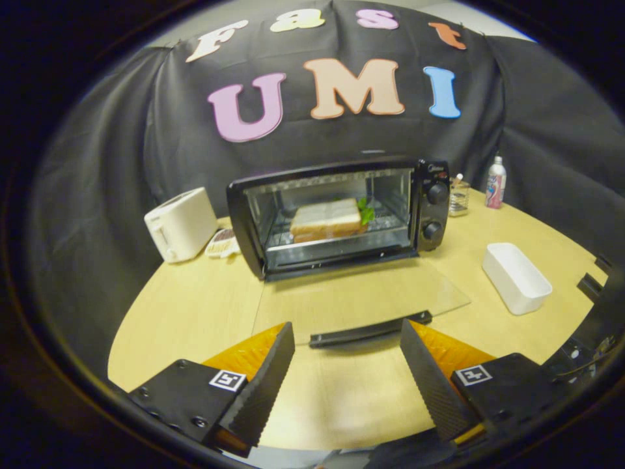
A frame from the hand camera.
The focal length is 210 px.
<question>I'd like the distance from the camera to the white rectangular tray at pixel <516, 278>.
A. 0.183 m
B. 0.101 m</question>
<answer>A. 0.183 m</answer>
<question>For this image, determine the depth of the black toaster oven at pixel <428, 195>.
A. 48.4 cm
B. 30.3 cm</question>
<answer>B. 30.3 cm</answer>
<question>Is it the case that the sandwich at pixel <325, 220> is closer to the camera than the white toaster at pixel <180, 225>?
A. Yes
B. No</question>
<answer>A. Yes</answer>
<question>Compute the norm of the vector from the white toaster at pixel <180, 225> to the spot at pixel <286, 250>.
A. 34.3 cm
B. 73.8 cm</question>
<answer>A. 34.3 cm</answer>
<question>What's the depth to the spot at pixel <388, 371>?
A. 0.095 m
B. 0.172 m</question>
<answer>B. 0.172 m</answer>
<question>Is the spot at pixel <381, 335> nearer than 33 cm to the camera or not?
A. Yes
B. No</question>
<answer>A. Yes</answer>
